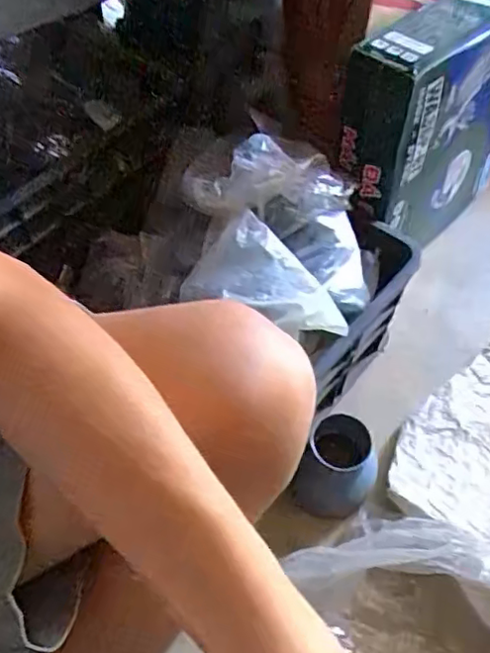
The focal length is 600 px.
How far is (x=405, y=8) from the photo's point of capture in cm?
69.0

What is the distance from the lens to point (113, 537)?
27.6 centimetres

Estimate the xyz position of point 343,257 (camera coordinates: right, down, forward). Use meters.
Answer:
(0.109, -0.077, 0.653)

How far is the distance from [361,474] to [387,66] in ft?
1.44

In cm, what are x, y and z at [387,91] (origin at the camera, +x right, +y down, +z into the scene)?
(15.5, -25.6, 62.9)

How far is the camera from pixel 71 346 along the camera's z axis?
0.30 metres

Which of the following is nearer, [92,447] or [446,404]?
[92,447]

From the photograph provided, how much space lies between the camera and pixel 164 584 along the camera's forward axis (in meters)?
0.26

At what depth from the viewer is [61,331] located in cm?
30.4

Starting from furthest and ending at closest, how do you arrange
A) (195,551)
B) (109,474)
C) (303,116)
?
(303,116) → (109,474) → (195,551)

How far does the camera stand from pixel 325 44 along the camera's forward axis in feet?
2.02

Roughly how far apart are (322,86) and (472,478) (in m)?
0.48

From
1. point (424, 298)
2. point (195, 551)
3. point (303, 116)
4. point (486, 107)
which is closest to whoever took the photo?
point (195, 551)

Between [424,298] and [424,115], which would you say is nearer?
[424,115]

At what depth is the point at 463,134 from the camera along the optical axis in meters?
0.79

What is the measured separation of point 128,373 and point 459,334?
0.67 meters

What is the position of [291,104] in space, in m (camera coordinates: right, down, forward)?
(0.057, -0.271, 0.714)

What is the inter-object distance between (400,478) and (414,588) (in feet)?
0.37

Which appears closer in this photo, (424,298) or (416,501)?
(416,501)

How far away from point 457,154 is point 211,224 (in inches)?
16.08

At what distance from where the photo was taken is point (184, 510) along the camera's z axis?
9.94 inches

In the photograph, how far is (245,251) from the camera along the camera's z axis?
596 mm
